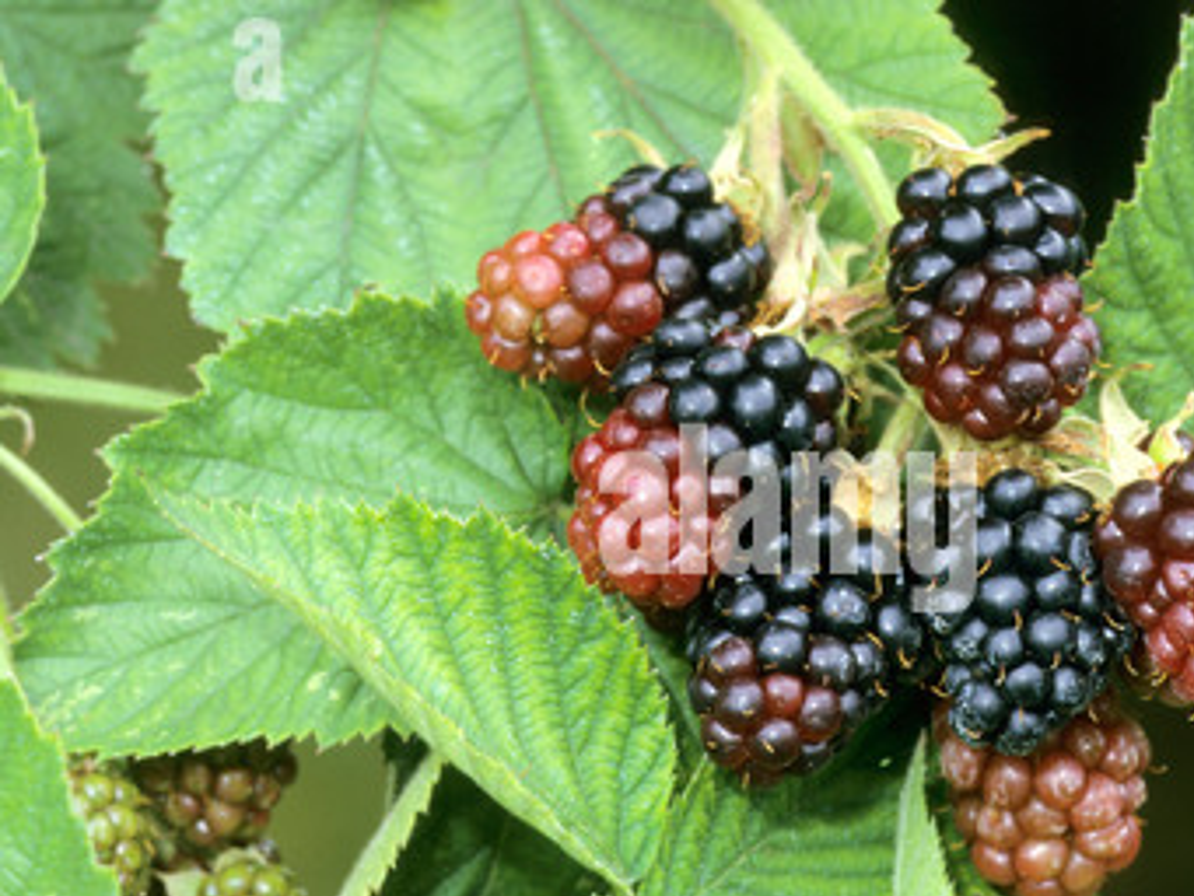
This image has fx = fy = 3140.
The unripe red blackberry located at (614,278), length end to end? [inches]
I make the unripe red blackberry located at (614,278) about 0.9 inches.
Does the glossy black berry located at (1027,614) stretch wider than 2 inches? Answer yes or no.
No.
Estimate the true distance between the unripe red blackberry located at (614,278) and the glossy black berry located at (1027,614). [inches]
It's about 1.8 inches.
